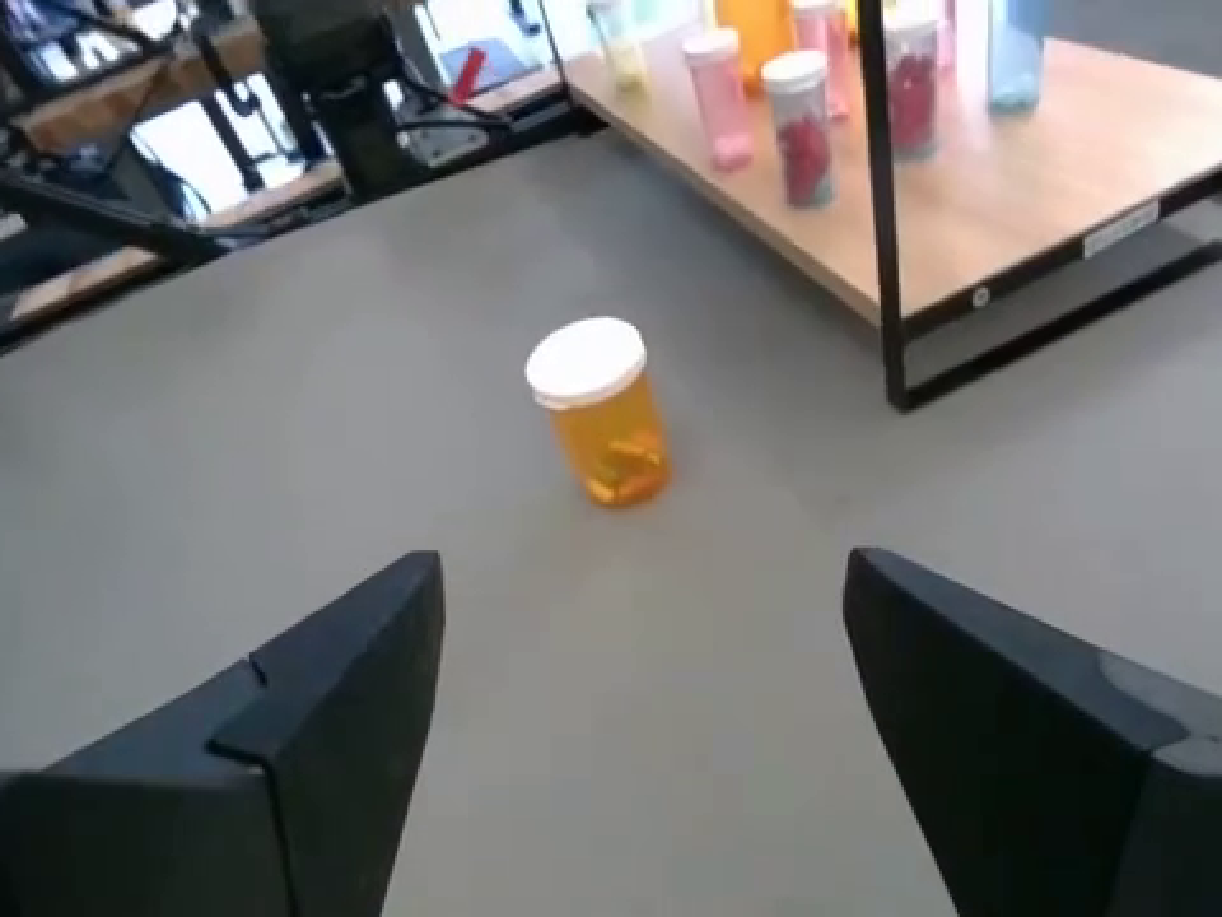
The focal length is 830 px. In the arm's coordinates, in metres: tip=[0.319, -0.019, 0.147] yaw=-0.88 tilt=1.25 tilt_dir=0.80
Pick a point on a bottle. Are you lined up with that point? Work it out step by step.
Bottle: at (1006, 49)
Where the gripper would land if lowered straight down: below the picture
Offset right in the picture ≈ 0.164 m
Offset up in the picture ≈ 0.330 m
Picture right, in the arm's axes = (cos(yaw), sin(yaw)) = (cos(-0.88), sin(-0.88)) = (0.637, -0.771)
Picture up, in the arm's axes = (-sin(yaw), cos(yaw)) = (0.771, 0.637)
Move = offset right * picture right + offset up * picture up = 0.164 * (0.637, -0.771) + 0.330 * (0.771, 0.637) = (0.359, 0.084) m
Target = tip + move = (0.319, -0.019) + (0.359, 0.084) = (0.678, 0.065) m
Length of the move = sqrt(0.359^2 + 0.084^2) = 0.369 m
Lined up (within 0.02 m)? 0.369 >= 0.02, so no
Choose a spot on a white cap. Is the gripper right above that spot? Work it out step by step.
White cap: at (586, 360)
Where the gripper would land if lowered straight down: below the picture
Offset right in the picture ≈ -0.038 m
Offset up in the picture ≈ 0.187 m
Picture right, in the arm's axes = (cos(yaw), sin(yaw)) = (cos(-0.88), sin(-0.88)) = (0.637, -0.771)
Picture up, in the arm's axes = (-sin(yaw), cos(yaw)) = (0.771, 0.637)
Move = offset right * picture right + offset up * picture up = -0.038 * (0.637, -0.771) + 0.187 * (0.771, 0.637) = (0.120, 0.148) m
Target = tip + move = (0.319, -0.019) + (0.120, 0.148) = (0.439, 0.129) m
Length of the move = sqrt(0.120^2 + 0.148^2) = 0.191 m
Lined up (within 0.02 m)? 0.191 >= 0.02, so no
